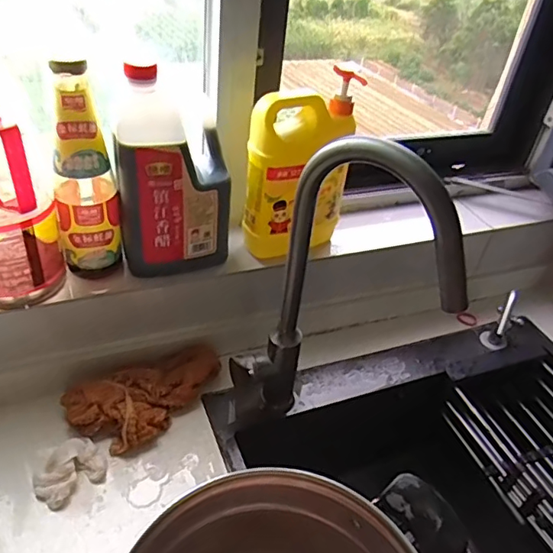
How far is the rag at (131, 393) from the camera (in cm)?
70.6
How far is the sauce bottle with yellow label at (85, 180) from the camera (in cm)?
62.0
